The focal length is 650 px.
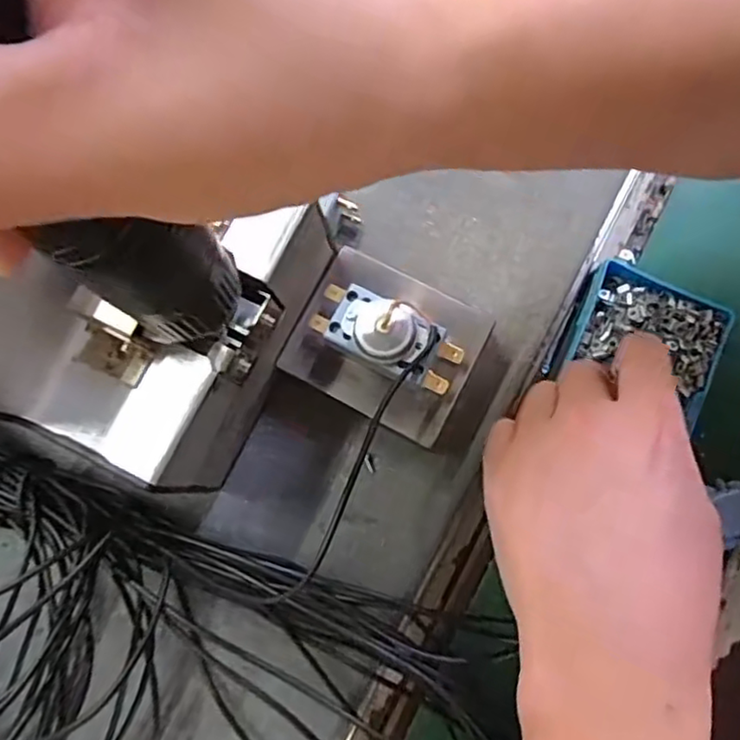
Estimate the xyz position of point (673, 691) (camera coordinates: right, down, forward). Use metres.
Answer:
(0.090, 0.095, 0.194)

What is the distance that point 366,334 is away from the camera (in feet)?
0.904

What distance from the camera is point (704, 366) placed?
314 mm

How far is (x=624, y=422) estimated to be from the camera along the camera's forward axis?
23.7 centimetres

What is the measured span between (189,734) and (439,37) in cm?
30.3

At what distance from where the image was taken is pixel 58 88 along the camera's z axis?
80 mm

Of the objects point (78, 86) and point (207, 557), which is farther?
point (207, 557)

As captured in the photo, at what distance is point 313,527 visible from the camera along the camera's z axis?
1.005 ft

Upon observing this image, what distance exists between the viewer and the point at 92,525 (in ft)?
0.911

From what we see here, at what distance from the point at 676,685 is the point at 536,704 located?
0.043m

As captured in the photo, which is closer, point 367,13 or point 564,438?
point 367,13

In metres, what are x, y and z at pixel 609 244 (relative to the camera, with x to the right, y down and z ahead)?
(0.121, -0.063, 0.321)

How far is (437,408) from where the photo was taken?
28.8 cm

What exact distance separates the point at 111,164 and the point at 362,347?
0.629 feet

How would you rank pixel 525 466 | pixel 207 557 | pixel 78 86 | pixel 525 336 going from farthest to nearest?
pixel 525 336 > pixel 207 557 > pixel 525 466 > pixel 78 86

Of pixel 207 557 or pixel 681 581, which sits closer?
pixel 681 581

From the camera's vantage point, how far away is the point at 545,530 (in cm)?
22.7

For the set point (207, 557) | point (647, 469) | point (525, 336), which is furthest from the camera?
point (525, 336)

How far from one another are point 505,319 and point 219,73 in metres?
0.245

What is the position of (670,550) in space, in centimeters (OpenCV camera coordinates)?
(9.9, 5.9, 21.5)

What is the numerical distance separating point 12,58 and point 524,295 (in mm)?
273

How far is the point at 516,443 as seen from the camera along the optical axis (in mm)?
258

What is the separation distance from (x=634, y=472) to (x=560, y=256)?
13.5 cm
